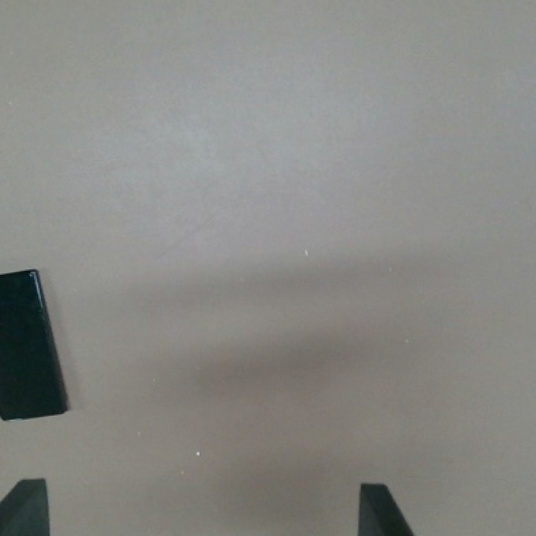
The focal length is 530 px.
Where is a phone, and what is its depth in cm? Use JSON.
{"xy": [8, 300], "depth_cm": 55.1}
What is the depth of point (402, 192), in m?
0.537
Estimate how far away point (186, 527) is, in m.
0.603
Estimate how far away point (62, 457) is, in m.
0.587
